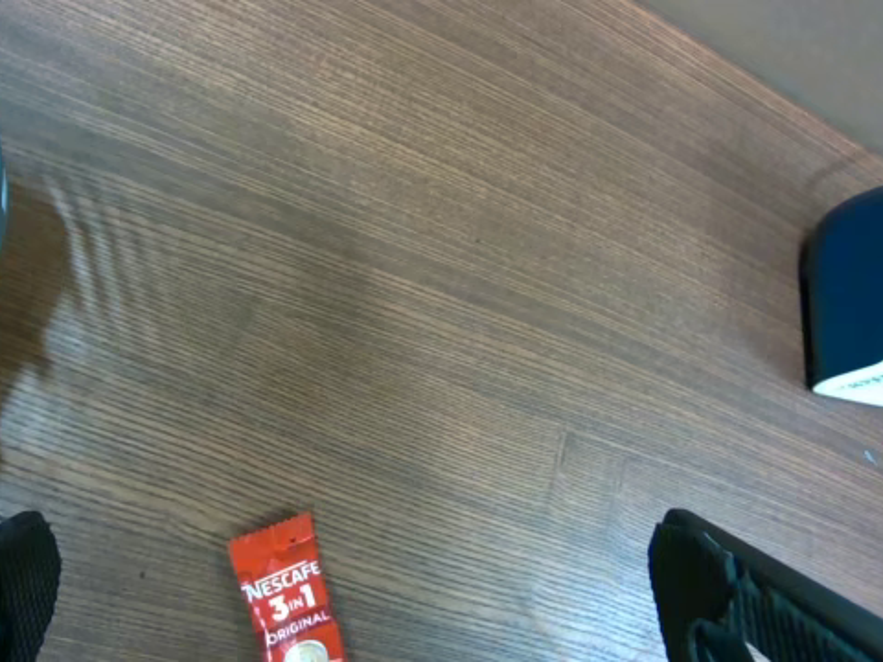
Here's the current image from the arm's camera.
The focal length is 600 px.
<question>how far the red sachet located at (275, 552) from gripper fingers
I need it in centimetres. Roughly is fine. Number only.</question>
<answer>15</answer>
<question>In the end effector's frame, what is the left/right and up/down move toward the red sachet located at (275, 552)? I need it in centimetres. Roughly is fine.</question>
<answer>3 to the left, then 11 down</answer>
